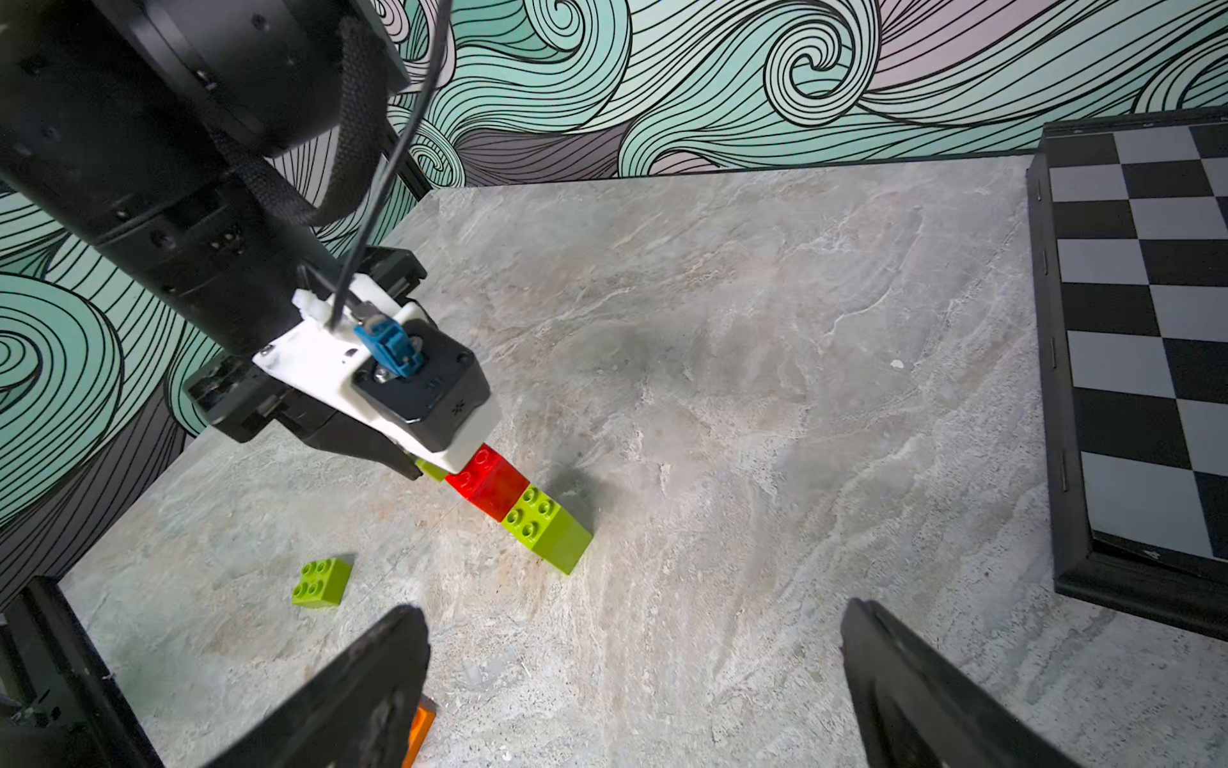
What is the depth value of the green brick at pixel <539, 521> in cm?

About 28.7 cm

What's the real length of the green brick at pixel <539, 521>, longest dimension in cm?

About 6.1 cm

